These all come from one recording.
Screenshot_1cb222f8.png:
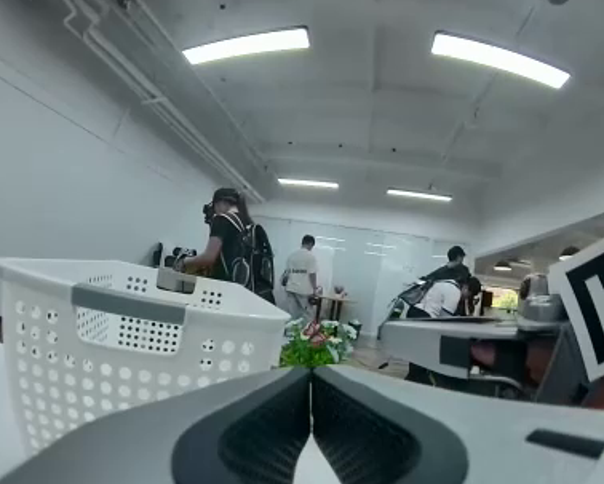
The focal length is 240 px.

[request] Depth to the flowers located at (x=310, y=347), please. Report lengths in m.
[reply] Roughly 0.4 meters from the viewpoint.
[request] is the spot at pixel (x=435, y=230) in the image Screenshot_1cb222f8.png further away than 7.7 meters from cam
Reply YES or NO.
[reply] NO.
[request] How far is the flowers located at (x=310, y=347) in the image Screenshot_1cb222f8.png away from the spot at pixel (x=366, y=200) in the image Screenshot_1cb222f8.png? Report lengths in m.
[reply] Just about 5.3 meters.
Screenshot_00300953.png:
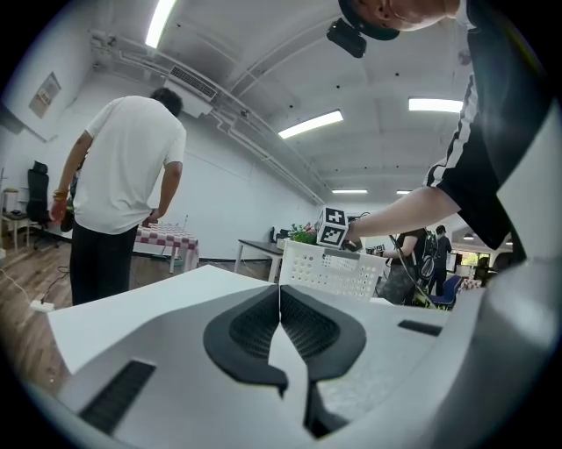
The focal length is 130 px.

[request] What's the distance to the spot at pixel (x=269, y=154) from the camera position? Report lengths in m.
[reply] 2.9 meters from the camera.
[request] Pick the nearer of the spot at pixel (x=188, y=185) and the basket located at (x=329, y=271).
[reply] I'd say the basket located at (x=329, y=271).
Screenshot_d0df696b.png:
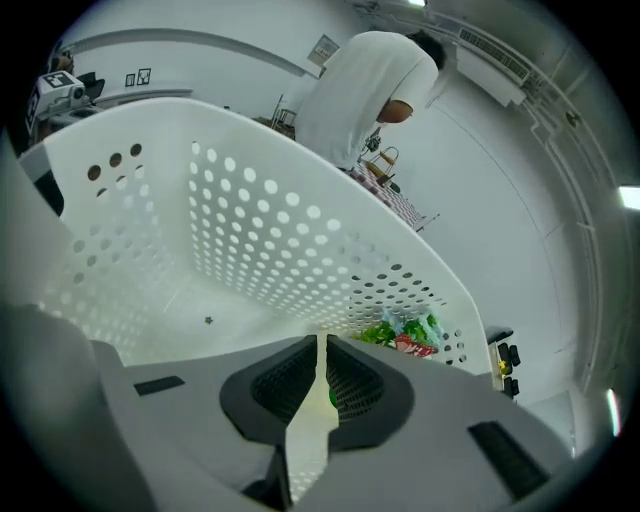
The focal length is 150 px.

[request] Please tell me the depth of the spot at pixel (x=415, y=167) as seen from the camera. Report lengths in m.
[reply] I'd estimate 1.9 meters.
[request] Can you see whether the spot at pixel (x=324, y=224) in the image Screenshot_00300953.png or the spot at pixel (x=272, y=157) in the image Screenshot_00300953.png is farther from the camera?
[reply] The spot at pixel (x=272, y=157) in the image Screenshot_00300953.png is the farther one.
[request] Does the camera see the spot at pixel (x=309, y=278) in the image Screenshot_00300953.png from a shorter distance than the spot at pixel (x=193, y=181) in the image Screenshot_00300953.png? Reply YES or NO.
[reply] YES.
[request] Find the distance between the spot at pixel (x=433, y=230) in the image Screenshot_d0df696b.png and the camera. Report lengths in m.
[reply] 2.1 meters or so.
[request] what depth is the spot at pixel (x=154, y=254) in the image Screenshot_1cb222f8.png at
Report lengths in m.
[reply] 3.4 meters or so.
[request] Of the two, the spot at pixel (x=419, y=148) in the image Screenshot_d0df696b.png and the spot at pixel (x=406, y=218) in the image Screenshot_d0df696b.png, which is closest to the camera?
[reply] Pretty sure it's the spot at pixel (x=406, y=218) in the image Screenshot_d0df696b.png.
